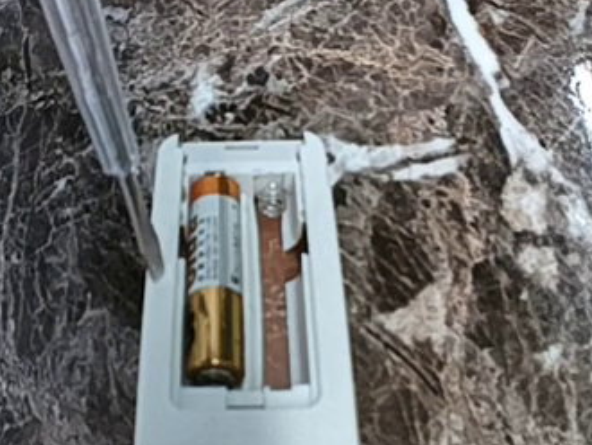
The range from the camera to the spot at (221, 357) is 9.9 centimetres.
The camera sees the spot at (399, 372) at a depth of 12.8 centimetres.
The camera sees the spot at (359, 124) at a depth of 14.5 centimetres.
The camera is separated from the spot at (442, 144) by 13.9 centimetres.
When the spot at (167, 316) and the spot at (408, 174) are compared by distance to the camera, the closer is the spot at (167, 316).
